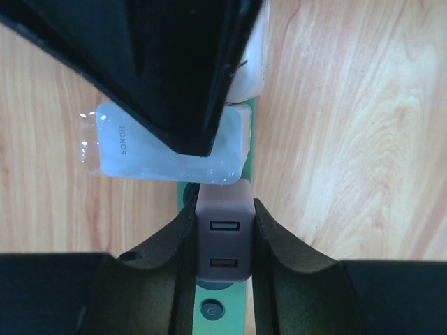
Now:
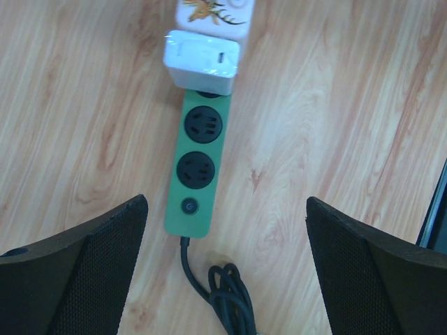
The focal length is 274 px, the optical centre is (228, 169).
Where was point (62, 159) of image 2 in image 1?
[50, 247]
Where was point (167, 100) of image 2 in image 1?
hidden
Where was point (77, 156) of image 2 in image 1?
[66, 242]
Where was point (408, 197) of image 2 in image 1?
out of view
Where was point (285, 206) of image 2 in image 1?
hidden
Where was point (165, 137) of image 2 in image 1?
[166, 207]
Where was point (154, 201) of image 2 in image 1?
hidden
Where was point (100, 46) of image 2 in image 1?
[47, 92]
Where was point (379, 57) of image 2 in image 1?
out of view
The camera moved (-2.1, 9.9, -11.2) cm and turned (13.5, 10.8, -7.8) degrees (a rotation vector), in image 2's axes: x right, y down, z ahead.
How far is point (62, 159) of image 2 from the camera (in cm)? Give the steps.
In image 1: (50, 247)
Lens distortion: small
Corrected for the turn = (50, 247) rotated by (-13.5, -10.8, 7.8) degrees = (-78, 307)
Disparity in y = 307 - 159 = 148 px
Pixels from centre = 307 - 169 = 138 px
Depth = (focal length × move down - pixels from centre × move ahead) / disparity = (274 × 9.9 - 138 × (-11.2)) / 148 = (2712.6 - (-1545.6)) / 148 = 4258.2 / 148 = 28.8 cm
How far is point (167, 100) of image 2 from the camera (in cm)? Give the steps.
In image 1: hidden, so can't triangulate
Depth by eye ≈ 28.9 cm
